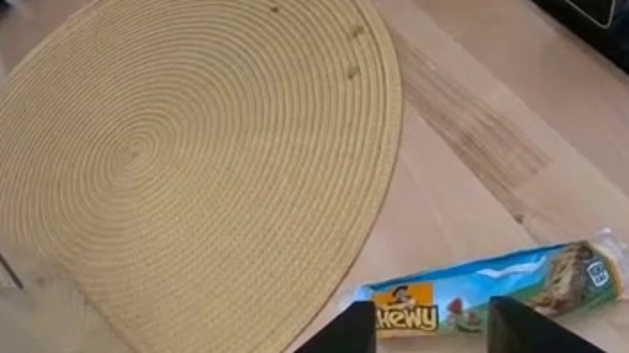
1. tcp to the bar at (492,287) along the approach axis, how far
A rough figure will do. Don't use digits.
fourteen centimetres
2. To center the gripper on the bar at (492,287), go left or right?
right
